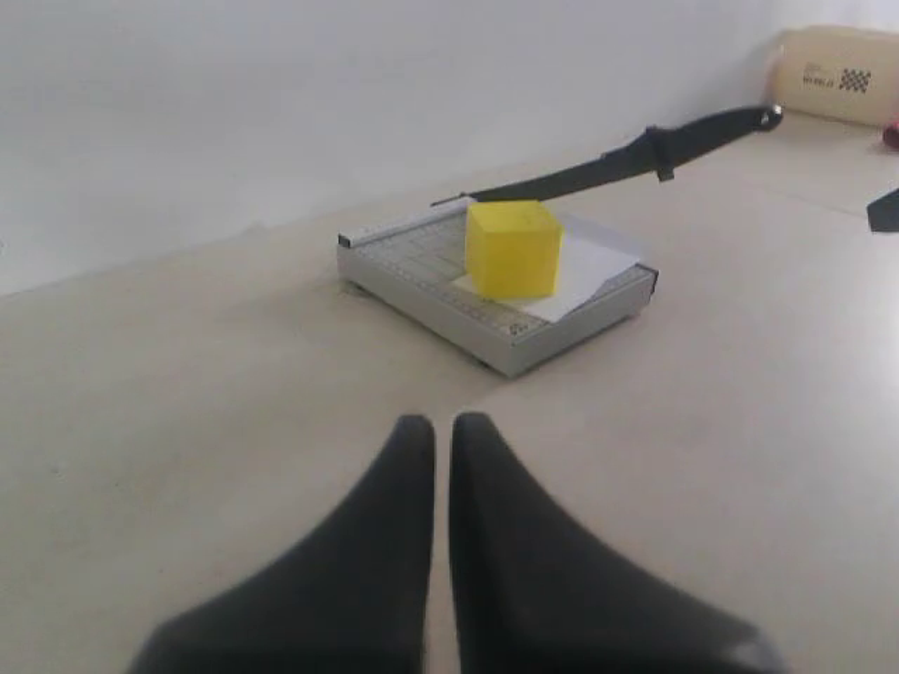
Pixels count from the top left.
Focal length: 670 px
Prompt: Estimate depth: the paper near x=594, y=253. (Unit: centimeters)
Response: 61.1 cm

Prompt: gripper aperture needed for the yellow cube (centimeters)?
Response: 7.6 cm

